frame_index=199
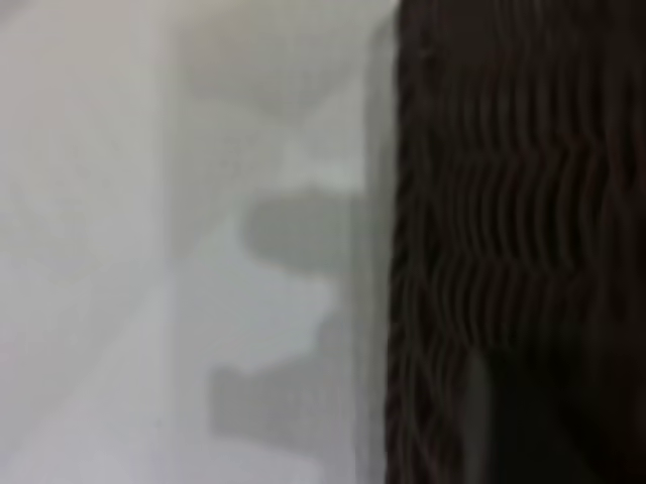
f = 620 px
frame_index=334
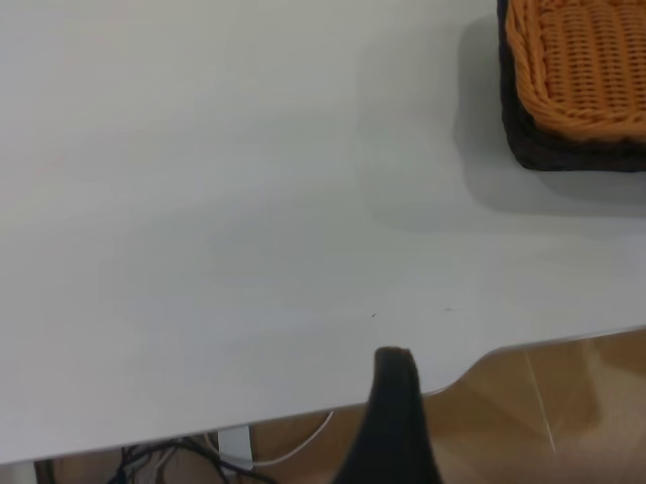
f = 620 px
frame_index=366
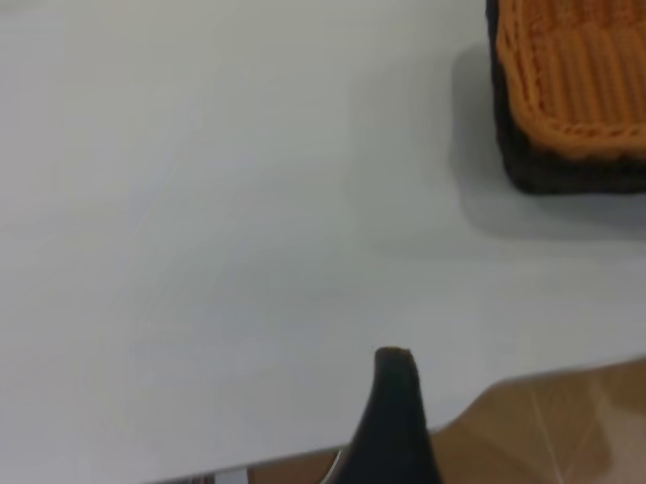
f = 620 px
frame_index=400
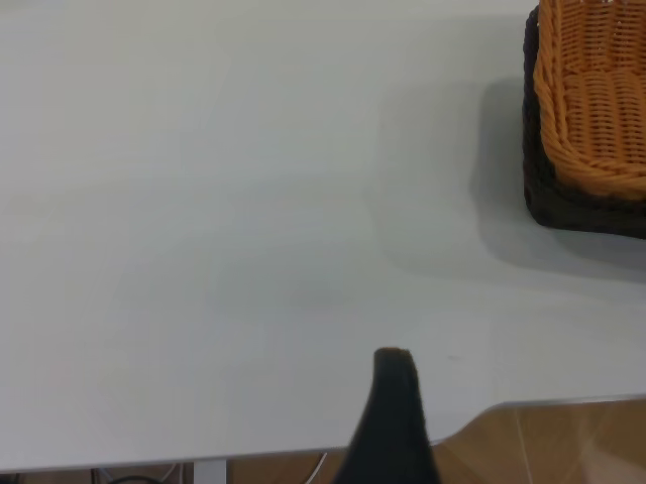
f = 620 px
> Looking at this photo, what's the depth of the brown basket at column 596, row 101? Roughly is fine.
Roughly 53 cm
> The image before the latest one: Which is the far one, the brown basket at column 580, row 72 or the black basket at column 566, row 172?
The brown basket
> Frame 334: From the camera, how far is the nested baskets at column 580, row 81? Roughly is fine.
Roughly 51 cm
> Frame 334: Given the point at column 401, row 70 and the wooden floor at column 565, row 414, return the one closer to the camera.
The point at column 401, row 70
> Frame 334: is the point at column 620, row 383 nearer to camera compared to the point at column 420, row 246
No
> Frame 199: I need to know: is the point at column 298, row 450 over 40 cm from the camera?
No
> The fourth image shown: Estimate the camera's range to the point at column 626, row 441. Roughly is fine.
Roughly 118 cm
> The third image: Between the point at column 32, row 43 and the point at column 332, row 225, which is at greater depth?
The point at column 32, row 43
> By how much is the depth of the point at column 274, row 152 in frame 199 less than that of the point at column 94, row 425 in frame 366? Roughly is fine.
21 cm
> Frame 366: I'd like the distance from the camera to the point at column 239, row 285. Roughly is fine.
Roughly 51 cm
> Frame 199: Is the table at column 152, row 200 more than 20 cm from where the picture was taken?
Yes
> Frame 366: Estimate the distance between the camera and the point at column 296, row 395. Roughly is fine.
Roughly 47 cm
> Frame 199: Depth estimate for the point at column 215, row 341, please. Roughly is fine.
Roughly 25 cm
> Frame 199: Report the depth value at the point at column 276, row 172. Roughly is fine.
Roughly 25 cm
